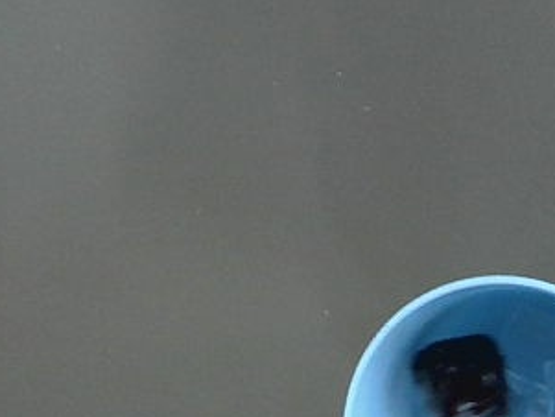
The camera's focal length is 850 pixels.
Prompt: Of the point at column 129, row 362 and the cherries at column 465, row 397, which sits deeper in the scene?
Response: The more distant is the point at column 129, row 362.

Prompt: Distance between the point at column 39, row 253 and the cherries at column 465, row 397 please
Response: 17.6 cm

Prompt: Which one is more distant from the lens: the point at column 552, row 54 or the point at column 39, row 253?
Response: My answer is the point at column 39, row 253.

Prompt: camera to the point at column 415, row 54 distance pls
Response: About 28.4 cm from the camera.

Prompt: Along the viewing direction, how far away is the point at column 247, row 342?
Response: I'd say 30.6 cm.

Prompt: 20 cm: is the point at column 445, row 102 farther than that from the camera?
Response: yes

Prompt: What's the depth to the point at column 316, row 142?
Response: Somewhere near 29.7 cm.

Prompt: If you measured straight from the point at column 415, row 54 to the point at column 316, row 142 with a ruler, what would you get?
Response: Straight line: 4.6 cm.

